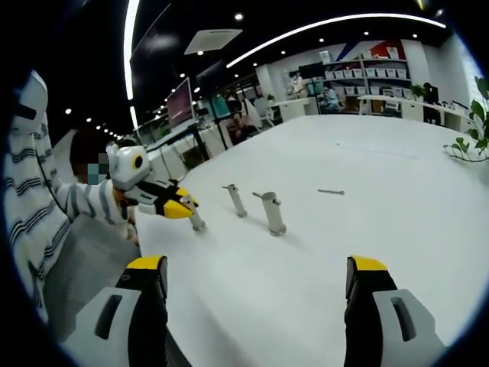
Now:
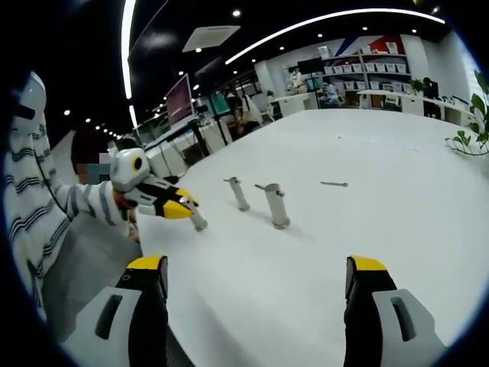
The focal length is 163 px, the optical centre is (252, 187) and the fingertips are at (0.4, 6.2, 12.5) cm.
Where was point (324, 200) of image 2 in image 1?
[320, 208]
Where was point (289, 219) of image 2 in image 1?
[285, 227]
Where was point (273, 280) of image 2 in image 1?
[269, 284]
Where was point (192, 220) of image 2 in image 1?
[192, 221]
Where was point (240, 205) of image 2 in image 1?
[238, 211]
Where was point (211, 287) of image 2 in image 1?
[209, 289]
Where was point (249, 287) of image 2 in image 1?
[246, 291]
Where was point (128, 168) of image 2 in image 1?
[129, 166]
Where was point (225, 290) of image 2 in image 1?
[223, 293]
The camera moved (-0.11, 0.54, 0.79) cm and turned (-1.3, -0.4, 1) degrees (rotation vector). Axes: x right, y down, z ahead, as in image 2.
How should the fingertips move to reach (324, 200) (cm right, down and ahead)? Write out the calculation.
Same point in image 1: (320, 208)
Lens distortion: small
Corrected for the turn = (320, 208) rotated by (1.3, 0.4, -1) degrees = (321, 203)
Shift in x = 321 - 324 = -3 px, too small to triangulate
Estimated depth: about 24.2 cm
Right of the camera: about 11.5 cm
Down from the camera: about 2.1 cm
From the fingertips = (right, down, depth) - fingertips = (11.5, 2.1, 24.2) - (0.4, 6.2, 12.5) = (11.1, -4.1, 11.7) cm
Would closing now pinch that exact spot? no
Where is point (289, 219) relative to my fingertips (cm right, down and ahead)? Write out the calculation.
Same point in image 1: (285, 227)
Lens distortion: small
Corrected for the turn = (285, 227) rotated by (1.3, 0.4, -1) degrees = (287, 223)
Shift in y = 223 - 219 = 4 px, too small to triangulate
Estimated depth: about 22.7 cm
Right of the camera: about 5.3 cm
Down from the camera: about 4.6 cm
From the fingertips = (right, down, depth) - fingertips = (5.3, 4.6, 22.7) - (0.4, 6.2, 12.5) = (4.9, -1.6, 10.2) cm
Would closing now pinch that exact spot? no
